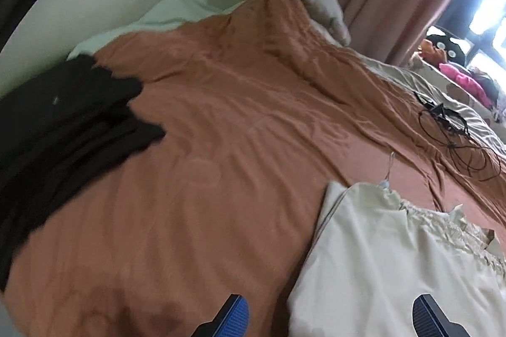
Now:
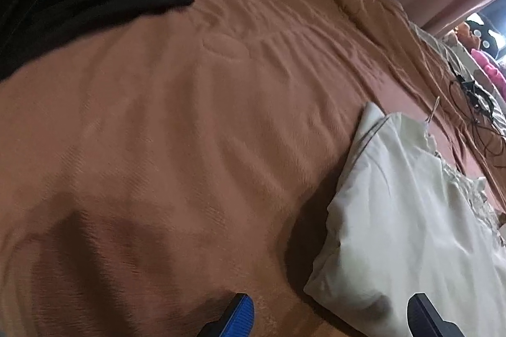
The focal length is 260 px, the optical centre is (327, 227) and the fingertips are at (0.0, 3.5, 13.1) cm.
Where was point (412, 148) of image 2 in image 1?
[373, 212]
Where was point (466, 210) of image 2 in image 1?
[431, 252]
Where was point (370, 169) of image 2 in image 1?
[318, 260]
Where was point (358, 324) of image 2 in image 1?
out of view
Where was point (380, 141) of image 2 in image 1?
[333, 225]
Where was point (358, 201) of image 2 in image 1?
[305, 295]
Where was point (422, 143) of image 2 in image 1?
[384, 203]
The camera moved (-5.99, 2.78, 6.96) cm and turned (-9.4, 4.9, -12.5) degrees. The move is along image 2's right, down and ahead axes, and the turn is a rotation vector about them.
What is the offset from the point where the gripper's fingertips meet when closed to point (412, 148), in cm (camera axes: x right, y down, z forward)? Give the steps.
In image 1: (373, 212)
Lens distortion: too large to triangulate
Depth by eye ≈ 28.4 cm
Right of the camera ≈ 9.9 cm
Down from the camera ≈ -9.3 cm
From the fingertips = (right, down, depth) − fingertips = (9.9, -9.3, 28.4) − (0.0, 3.5, 13.1) = (9.9, -12.8, 15.3) cm
Between the fingers? no
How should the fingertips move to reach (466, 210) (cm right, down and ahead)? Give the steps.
In image 1: (431, 252)
Lens distortion: too large to triangulate
Depth by eye ≈ 29.6 cm
Right of the camera ≈ 17.5 cm
Down from the camera ≈ -2.2 cm
From the fingertips = (right, down, depth) − fingertips = (17.5, -2.2, 29.6) − (0.0, 3.5, 13.1) = (17.5, -5.7, 16.5) cm
Between the fingers? no
